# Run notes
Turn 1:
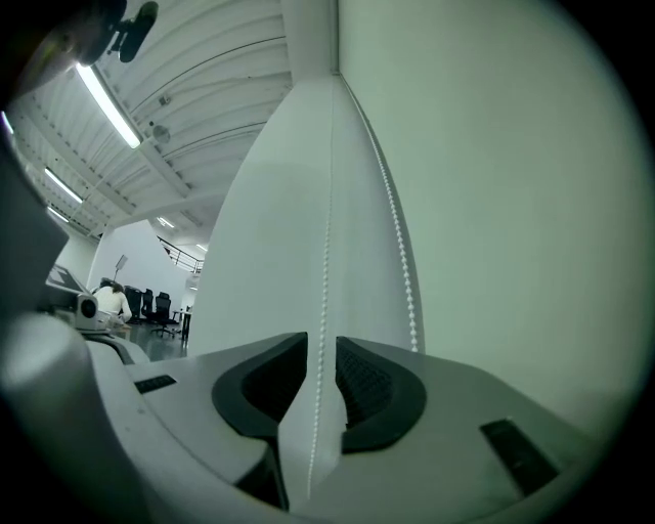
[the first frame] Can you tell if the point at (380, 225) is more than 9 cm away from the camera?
yes
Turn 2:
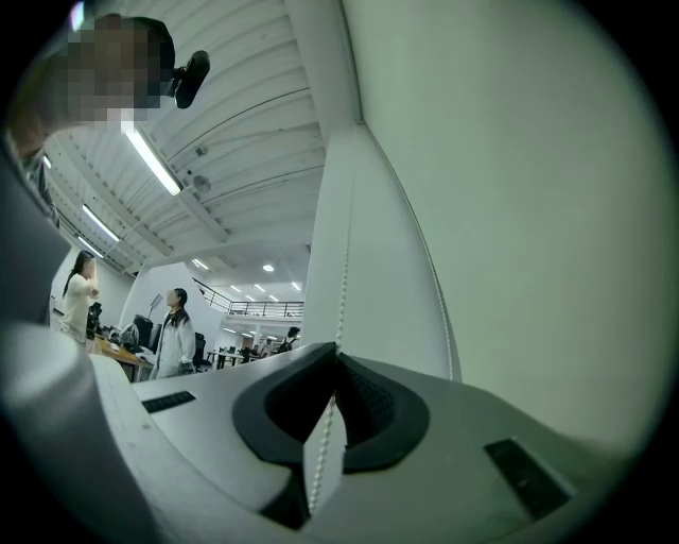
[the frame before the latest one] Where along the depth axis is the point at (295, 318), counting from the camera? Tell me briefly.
Close to 14 cm.
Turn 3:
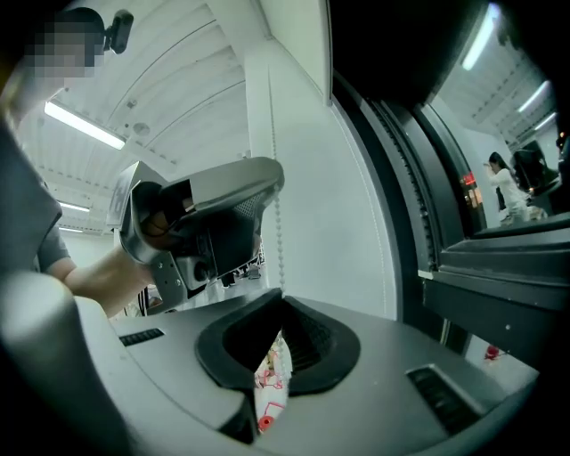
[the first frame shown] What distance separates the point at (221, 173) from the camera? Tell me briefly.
Around 152 cm.
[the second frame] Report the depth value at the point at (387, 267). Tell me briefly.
27 cm from the camera.
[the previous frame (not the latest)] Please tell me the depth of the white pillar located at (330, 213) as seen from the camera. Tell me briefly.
About 37 cm from the camera.
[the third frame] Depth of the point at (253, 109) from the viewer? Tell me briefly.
Maybe 33 cm.
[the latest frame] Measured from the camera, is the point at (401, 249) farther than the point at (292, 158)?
no
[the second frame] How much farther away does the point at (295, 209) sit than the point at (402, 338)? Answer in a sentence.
The point at (295, 209) sits 159 cm further back.
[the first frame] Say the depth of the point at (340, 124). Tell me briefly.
Estimated at 26 cm.
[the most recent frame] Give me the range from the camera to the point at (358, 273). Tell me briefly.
22 cm from the camera.
